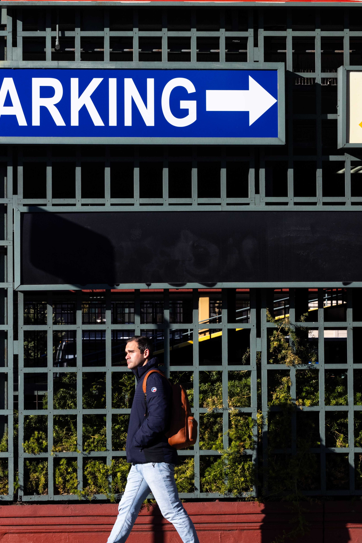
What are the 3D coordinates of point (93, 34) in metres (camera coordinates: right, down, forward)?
(-0.89, -2.40, 12.79)

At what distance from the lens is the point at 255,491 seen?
12146mm

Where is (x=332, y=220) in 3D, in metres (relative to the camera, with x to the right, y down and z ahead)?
(1.47, -0.49, 12.33)

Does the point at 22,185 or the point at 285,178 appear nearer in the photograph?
the point at 22,185

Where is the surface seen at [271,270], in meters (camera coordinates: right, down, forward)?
(0.87, -0.01, 12.18)

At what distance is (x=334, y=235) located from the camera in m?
12.3

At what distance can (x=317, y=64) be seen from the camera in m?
12.8

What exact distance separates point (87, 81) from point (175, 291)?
235 cm

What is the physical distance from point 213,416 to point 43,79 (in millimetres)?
3669

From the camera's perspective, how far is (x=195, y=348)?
40.0 feet

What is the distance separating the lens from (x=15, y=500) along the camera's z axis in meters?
12.2

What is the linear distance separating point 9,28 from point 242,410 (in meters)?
4.41

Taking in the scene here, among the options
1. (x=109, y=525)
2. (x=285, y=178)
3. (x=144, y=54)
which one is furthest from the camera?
(x=285, y=178)

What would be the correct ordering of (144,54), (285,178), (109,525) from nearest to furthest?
(109,525) → (144,54) → (285,178)

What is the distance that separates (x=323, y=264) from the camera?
484 inches

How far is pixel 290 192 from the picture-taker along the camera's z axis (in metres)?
12.6

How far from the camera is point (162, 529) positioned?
38.9 feet

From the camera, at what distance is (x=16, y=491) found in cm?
1224

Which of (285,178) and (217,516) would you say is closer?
(217,516)

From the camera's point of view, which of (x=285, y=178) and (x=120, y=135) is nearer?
(x=120, y=135)

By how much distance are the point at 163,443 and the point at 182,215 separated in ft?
8.92

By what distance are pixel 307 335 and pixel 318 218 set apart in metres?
1.32

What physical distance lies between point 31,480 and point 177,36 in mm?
4645
